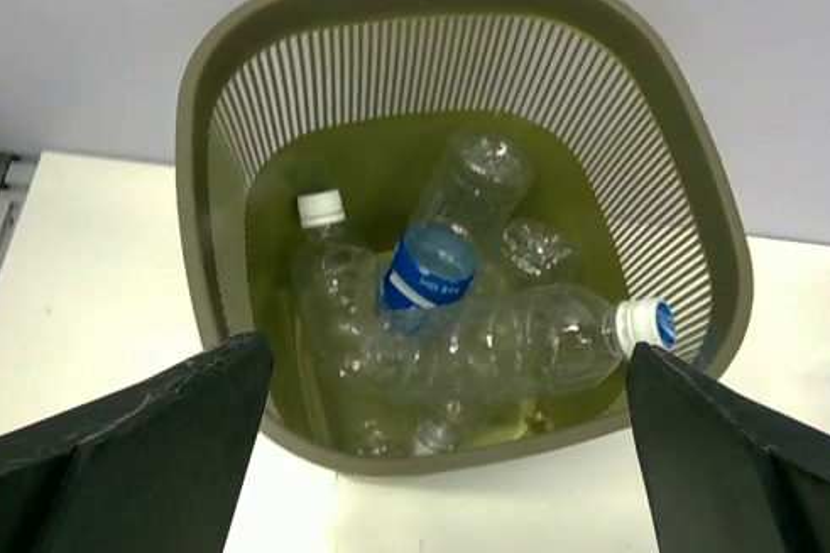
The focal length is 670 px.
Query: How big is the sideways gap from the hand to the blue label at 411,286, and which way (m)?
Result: 0.040 m to the left
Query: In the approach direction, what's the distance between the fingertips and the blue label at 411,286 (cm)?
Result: 21.7 cm
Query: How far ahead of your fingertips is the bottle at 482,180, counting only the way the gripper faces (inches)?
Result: 9.4 in
